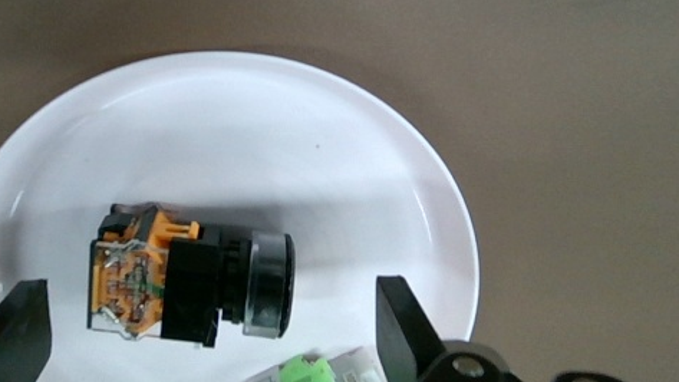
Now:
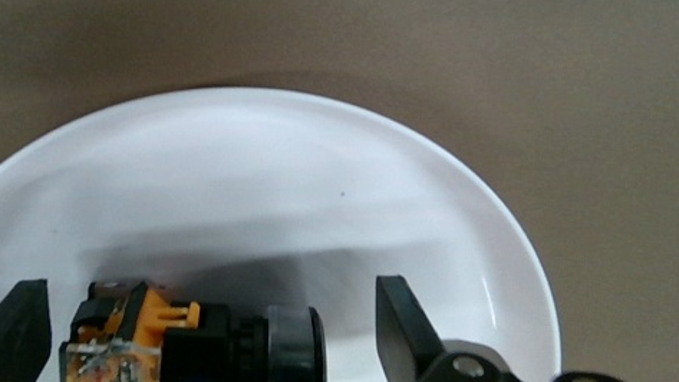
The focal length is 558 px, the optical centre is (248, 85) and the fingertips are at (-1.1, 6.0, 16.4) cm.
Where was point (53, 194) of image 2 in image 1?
[89, 131]
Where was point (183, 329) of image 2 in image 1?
[185, 239]
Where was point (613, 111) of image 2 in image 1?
[538, 96]
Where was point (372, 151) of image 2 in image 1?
[343, 113]
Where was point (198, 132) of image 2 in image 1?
[205, 88]
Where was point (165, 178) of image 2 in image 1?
[177, 123]
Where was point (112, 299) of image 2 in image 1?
[130, 215]
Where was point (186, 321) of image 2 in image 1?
[188, 234]
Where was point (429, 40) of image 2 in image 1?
[394, 28]
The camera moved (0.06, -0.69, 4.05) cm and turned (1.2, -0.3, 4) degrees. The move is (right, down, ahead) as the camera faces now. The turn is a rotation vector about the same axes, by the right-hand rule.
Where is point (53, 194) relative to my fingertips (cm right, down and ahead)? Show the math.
Same point in image 1: (89, 131)
Lens distortion: small
Without the rotation = (89, 131) rotated by (-1.2, 0.3, -4) degrees = (96, 154)
Parallax in x = 96 - 53 = 43 px
Pixels from centre = 96 - 248 = -152 px
Depth = (focal length × move right - pixels from centre × move ahead) / parallax = (558 × 0.06 - (-152) × 4.05) / 43 = (33.48 - (-615.6)) / 43 = 649.08 / 43 = 15.1 cm
Right of the camera = (x - centre x) × depth / focal length = (53 - 248) × 15.1 / 558 = -5.3 cm
Down from the camera = (y - centre y) × depth / focal length = (194 - 85) × 15.1 / 558 = 2.9 cm
Offset = (right, down, depth) - fingertips = (-5.3, 2.9, 15.1) - (-1.1, 6.0, 16.4) = (-4.2, -3.1, -1.3) cm
Between the fingers? no
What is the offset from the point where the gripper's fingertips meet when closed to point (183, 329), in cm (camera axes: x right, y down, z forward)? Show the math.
Same point in image 1: (185, 239)
Lens distortion: small
Without the rotation = (185, 239) rotated by (-1.2, 0.3, -4) degrees = (199, 256)
Parallax in y = 256 - 329 = -73 px
Pixels from centre = 256 - 85 = 171 px
Depth = (focal length × move down - pixels from centre × move ahead) / parallax = (558 × (-0.69) - 171 × 4.05) / (-73) = (-385.02 - 692.55) / (-73) = -1077.57 / (-73) = 14.8 cm
Right of the camera = (x - centre x) × depth / focal length = (183 - 248) × 14.8 / 558 = -1.7 cm
Down from the camera = (y - centre y) × depth / focal length = (329 - 85) × 14.8 / 558 = 6.5 cm
Offset = (right, down, depth) - fingertips = (-1.7, 6.5, 14.8) - (-1.1, 6.0, 16.4) = (-0.6, 0.5, -1.6) cm
Between the fingers? yes
